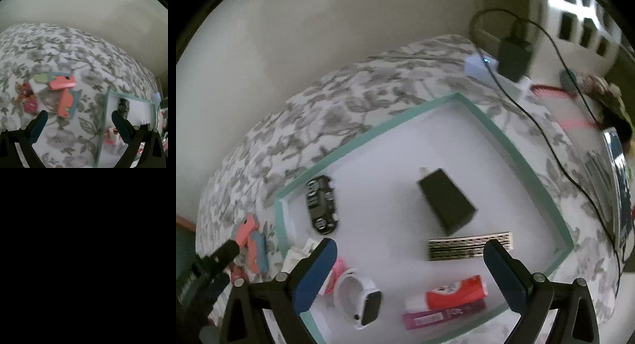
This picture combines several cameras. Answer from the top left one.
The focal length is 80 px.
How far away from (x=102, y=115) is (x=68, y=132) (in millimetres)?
102

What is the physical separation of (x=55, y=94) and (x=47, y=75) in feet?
0.181

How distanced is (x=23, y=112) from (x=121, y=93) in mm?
276

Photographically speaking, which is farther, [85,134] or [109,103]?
[109,103]

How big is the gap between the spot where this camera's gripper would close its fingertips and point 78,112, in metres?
0.070

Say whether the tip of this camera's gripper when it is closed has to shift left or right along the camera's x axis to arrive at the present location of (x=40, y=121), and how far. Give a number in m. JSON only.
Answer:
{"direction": "left", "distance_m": 0.045}

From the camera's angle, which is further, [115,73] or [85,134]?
[115,73]

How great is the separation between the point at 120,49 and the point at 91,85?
324 mm

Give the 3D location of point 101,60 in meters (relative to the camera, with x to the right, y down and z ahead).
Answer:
(0.066, -0.092, 0.295)

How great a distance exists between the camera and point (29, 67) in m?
0.207

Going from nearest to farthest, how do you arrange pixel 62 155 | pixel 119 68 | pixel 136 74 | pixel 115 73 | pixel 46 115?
pixel 46 115 < pixel 62 155 < pixel 115 73 < pixel 119 68 < pixel 136 74

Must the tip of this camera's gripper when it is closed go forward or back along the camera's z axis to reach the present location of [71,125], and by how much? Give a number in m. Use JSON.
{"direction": "forward", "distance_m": 0.044}

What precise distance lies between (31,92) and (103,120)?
194mm

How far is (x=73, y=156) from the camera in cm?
13.4

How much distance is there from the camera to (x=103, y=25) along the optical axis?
0.352 metres

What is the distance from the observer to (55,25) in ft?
1.183

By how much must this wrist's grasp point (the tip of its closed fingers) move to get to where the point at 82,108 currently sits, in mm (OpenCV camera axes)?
(4, 21, 70)

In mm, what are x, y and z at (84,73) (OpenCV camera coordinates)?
(1, -33, 246)

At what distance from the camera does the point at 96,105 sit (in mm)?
213

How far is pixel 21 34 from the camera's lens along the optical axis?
0.890 feet

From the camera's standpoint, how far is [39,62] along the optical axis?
0.223 m

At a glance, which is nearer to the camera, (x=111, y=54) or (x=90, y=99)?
(x=90, y=99)

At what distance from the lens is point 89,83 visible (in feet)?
0.780

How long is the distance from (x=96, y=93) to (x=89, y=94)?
0.022 meters

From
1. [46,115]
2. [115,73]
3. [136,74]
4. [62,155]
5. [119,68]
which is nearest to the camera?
[46,115]

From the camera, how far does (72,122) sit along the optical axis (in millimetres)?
176

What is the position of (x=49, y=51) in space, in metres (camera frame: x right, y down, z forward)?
(-0.120, -0.118, 0.246)
